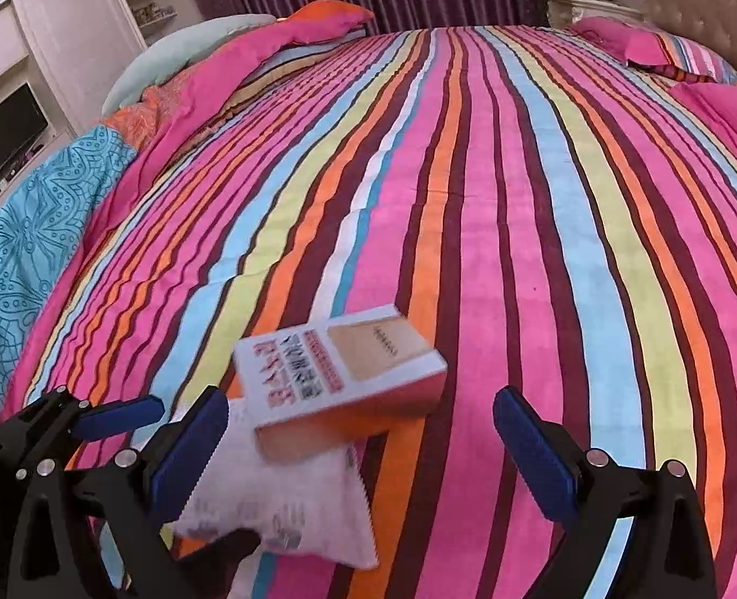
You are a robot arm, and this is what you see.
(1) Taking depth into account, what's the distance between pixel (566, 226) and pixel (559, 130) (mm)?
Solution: ~157 mm
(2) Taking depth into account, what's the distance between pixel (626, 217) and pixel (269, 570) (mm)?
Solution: ~314 mm
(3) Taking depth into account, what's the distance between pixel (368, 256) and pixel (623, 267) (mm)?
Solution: ~172 mm
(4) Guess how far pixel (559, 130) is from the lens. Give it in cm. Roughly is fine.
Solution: ~26 cm
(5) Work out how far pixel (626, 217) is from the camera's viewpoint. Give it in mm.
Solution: ~182 mm
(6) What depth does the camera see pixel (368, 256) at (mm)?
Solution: ~219 mm
